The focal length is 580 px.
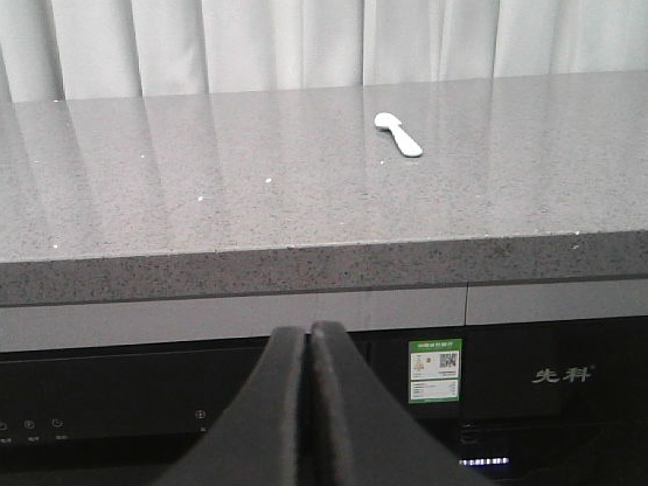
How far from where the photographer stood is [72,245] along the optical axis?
464 mm

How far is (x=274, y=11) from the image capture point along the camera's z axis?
988 millimetres

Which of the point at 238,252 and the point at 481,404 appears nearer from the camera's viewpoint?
the point at 238,252

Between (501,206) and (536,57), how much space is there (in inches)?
24.82

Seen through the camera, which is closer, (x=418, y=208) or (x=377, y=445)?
(x=377, y=445)

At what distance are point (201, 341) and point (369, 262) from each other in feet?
0.523

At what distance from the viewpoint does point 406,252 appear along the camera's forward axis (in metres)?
0.454

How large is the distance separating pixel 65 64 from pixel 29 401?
0.694 meters

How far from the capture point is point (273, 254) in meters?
0.450

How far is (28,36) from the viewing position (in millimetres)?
998

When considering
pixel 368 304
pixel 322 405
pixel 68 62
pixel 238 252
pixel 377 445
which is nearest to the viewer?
pixel 377 445

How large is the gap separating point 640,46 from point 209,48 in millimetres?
747

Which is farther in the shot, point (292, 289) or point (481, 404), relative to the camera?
point (481, 404)

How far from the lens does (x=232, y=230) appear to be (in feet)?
1.573

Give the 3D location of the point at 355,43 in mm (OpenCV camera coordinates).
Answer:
(55, -346, 1007)

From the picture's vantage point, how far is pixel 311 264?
17.95 inches

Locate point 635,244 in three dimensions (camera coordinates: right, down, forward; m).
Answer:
(0.235, 0.001, 0.456)

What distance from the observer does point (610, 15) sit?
1.009 meters

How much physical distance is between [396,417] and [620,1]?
1.122 m

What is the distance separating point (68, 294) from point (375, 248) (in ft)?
0.800

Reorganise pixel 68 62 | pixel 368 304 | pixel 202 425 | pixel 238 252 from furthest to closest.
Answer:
pixel 68 62
pixel 202 425
pixel 368 304
pixel 238 252

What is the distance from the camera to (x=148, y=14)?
96.5 cm

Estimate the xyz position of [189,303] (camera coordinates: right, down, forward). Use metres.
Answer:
(-0.110, 0.049, 0.476)
